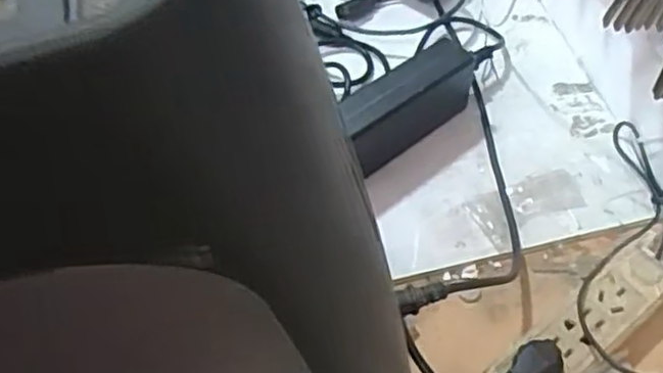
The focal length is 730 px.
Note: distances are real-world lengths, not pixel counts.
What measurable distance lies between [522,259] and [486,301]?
4.7cm

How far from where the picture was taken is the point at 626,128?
66.3 centimetres

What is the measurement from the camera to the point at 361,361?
0.972ft

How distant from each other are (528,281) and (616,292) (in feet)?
0.234

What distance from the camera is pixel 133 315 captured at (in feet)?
0.682

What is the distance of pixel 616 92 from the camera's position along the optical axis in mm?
680

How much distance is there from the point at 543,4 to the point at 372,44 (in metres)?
0.203

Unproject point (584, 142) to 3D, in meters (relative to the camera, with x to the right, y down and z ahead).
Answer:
(0.242, -0.042, 0.668)

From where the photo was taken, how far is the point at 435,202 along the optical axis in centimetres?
63.1

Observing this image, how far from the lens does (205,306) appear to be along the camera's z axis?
0.689 feet

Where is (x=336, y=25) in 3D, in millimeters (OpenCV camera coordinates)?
(9, -166, 754)

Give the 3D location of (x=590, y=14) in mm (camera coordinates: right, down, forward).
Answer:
(264, -174, 705)

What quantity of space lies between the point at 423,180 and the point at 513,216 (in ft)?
0.287

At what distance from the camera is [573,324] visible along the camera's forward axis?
531 mm

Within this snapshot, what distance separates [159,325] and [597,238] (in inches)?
18.90

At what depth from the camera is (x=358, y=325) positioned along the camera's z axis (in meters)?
0.286

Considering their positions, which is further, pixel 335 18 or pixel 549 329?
pixel 335 18

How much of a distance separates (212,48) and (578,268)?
0.508 m

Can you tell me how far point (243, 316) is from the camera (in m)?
0.220
